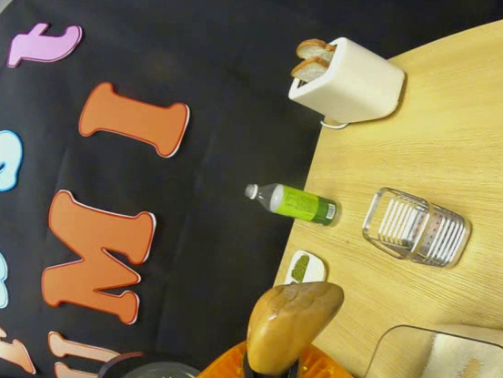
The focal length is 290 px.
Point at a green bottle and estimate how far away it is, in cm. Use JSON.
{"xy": [286, 201], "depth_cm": 56.9}
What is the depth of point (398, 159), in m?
0.484
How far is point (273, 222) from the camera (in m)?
0.846
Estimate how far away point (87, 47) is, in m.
0.604
